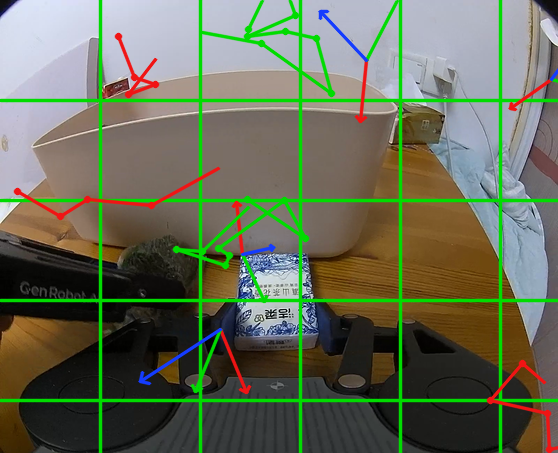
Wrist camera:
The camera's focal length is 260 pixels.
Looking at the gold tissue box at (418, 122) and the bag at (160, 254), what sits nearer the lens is the bag.
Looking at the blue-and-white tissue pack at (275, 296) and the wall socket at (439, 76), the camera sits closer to the blue-and-white tissue pack.
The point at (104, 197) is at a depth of 15.3 centimeters.
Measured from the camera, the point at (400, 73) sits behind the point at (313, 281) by 25.3 centimeters.
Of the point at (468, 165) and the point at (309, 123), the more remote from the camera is the point at (468, 165).
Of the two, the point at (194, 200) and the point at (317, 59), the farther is the point at (317, 59).
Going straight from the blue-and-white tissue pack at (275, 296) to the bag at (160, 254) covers 7.9 centimeters.
